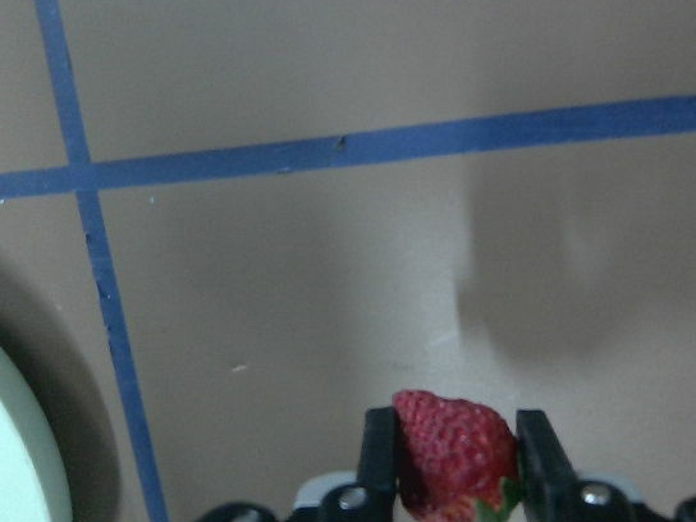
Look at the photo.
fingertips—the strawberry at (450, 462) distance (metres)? 0.026 m
